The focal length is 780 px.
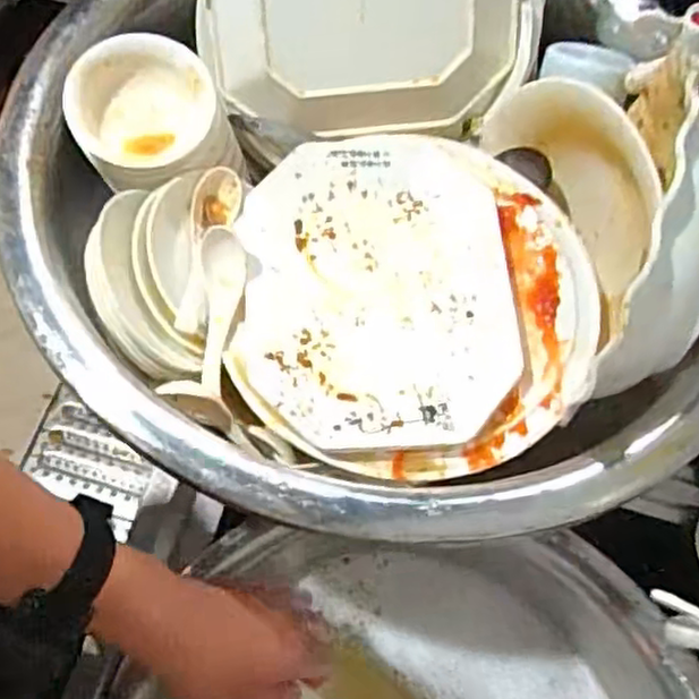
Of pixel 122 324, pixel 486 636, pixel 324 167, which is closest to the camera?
pixel 122 324

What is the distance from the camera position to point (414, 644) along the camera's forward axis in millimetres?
694

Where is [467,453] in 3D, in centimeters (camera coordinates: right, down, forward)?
(8.3, 7.4, 56.5)

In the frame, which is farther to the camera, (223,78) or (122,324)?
(223,78)

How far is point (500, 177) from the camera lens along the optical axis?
663 mm

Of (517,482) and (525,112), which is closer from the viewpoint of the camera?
(517,482)

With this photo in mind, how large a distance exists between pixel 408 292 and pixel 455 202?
9.4cm

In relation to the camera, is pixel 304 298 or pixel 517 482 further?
pixel 304 298

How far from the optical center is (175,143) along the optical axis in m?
0.621

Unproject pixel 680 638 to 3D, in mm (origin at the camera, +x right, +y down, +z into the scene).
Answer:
(205, 180, 507)

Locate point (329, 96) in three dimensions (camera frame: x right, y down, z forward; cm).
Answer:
(-1.8, -21.8, 67.3)

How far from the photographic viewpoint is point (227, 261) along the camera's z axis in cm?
58.5

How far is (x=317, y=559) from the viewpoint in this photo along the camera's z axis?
0.705 m

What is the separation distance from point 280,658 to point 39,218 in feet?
1.130

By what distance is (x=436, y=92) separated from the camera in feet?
2.235

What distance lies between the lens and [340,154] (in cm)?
64.1

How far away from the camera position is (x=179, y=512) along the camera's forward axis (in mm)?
645

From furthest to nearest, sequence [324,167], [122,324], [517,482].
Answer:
[324,167] → [122,324] → [517,482]

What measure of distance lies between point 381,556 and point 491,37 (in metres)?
0.458

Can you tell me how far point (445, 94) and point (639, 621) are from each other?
0.461 m

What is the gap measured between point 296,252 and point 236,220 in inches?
2.24

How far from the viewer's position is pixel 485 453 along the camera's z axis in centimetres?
56.7

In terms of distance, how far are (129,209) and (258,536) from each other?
0.283 metres
